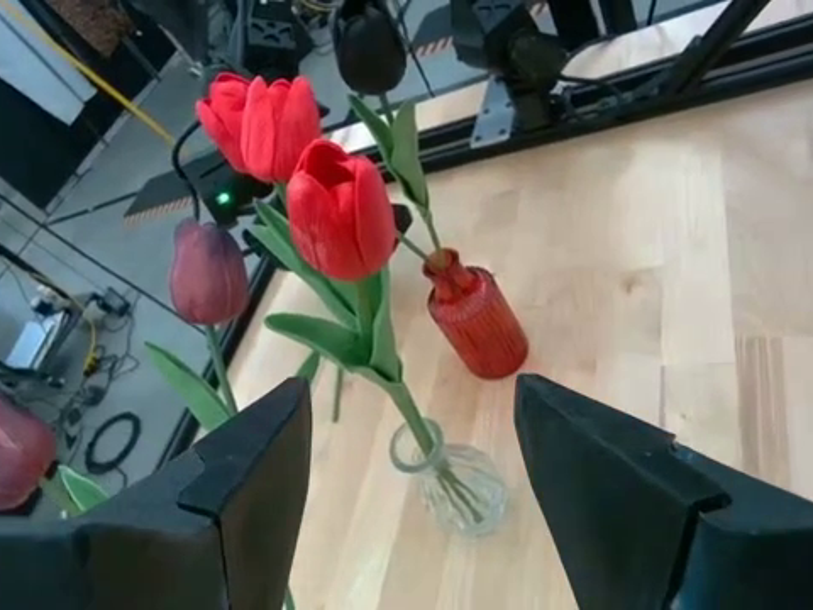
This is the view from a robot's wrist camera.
Query: From the camera's view, to sweep the red vase away from the gripper, do you sweep to the right?
A) no B) yes
Result: B
Query: Would the leaf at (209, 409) be cut away before the middle if you cropped the photo bit by bit from its left side?
A) yes B) no
Result: A
Query: If you listed the objects in the order a Hebrew reader scans a line, which comes last, the leaf or the red vase?
A) the leaf B) the red vase
Result: A
Query: Towing the red vase and the leaf away from the lens together, is the leaf the trailing one?
A) yes B) no
Result: A
Query: Measuring in pixels up from the bottom edge of the photo, is the leaf at a lesser height than the red vase?
A) yes B) no
Result: A
Query: Suppose you tipped the photo onto its side so its top edge faced right. Which of the leaf or the red vase would sit nearer the left edge?
A) the red vase B) the leaf
Result: B
